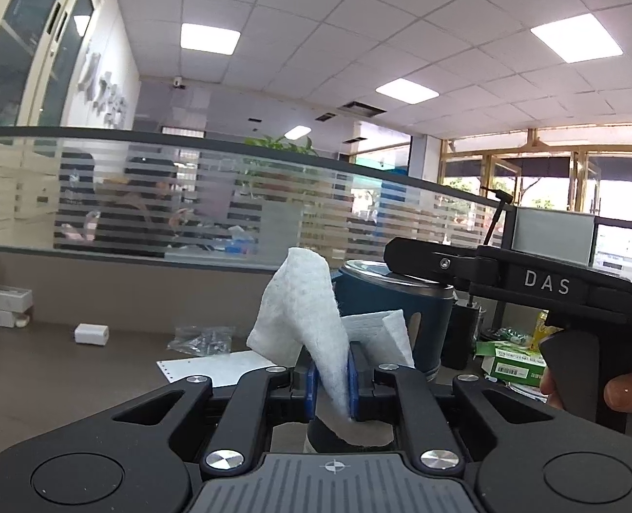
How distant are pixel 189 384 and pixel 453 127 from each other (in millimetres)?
5280

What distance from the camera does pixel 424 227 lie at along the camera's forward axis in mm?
735

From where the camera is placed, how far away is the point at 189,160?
563 millimetres

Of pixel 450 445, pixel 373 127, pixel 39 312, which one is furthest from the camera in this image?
pixel 373 127

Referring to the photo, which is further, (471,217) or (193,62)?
(193,62)

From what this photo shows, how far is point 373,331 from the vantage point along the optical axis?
0.128 meters

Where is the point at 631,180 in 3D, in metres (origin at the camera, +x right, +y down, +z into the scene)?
(3.393, -0.874, 2.766)

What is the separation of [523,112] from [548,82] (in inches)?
37.03

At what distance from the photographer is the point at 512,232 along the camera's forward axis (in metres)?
0.811

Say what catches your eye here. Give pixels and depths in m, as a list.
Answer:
- white cloth (304, 322): 0.125 m
- cup (381, 294): 0.156 m

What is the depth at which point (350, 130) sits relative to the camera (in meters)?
5.309

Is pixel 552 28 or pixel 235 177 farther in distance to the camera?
pixel 552 28

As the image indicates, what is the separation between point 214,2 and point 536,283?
10.316 ft

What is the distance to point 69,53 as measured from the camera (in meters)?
0.937

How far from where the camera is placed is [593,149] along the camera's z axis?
3.087 m

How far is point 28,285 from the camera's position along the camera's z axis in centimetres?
48.5

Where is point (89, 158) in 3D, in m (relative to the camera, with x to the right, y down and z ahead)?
(-0.379, -0.166, 0.506)

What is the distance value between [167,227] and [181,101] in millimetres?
4590
